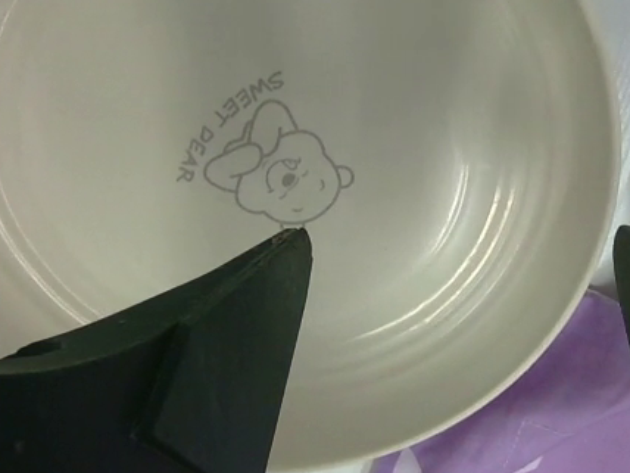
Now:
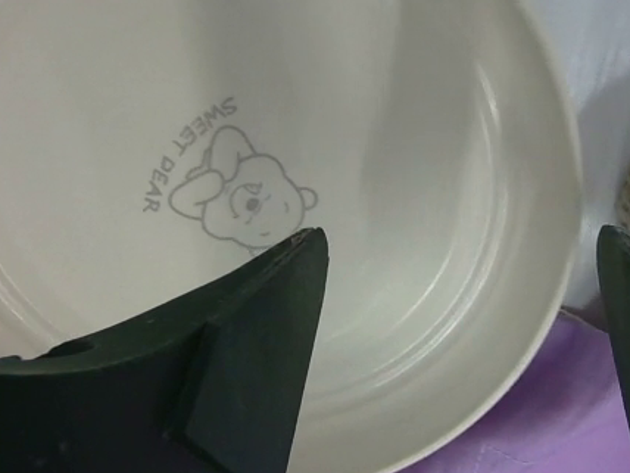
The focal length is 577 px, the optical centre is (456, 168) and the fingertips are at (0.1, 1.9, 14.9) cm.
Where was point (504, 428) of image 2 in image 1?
[546, 403]
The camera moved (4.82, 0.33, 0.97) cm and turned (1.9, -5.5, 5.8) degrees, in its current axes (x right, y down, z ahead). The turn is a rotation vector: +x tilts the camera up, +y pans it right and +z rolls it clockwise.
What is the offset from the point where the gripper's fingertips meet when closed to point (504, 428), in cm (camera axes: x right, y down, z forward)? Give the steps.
Match in image 1: (546, 403)
Lens distortion: small
With the camera's turn undone = (546, 403) rotated by (-1.9, 5.5, -5.8) degrees = (631, 418)
Disparity in x = 631 - 504 = 127 px
Pixels from centre = 631 - 456 = 175 px
Depth = (focal length · move right - pixels from centre · move ahead) / disparity = (577 · 4.82 - 175 · 0.97) / 127 = (2781.14 - 169.75) / 127 = 2611.39 / 127 = 20.6 cm
Right of the camera = (x - centre x) · depth / focal length = (504 - 456) · 20.6 / 577 = 1.7 cm
Down from the camera = (y - centre y) · depth / focal length = (428 - 168) · 20.6 / 577 = 9.3 cm
Offset = (right, down, depth) - fingertips = (1.7, 9.3, 20.6) - (0.1, 1.9, 14.9) = (1.6, 7.4, 5.7) cm
Is that point where the fingertips would close? no
